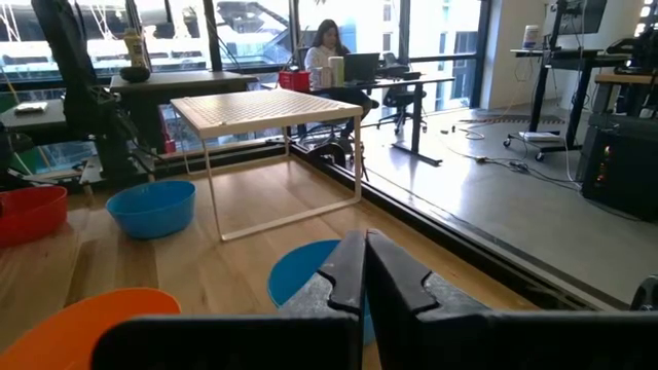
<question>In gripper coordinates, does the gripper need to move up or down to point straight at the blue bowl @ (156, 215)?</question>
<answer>Down</answer>
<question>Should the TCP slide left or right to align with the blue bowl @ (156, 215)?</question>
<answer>Left</answer>
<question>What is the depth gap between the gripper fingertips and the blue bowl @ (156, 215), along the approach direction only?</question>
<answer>Approx. 30.3 centimetres</answer>
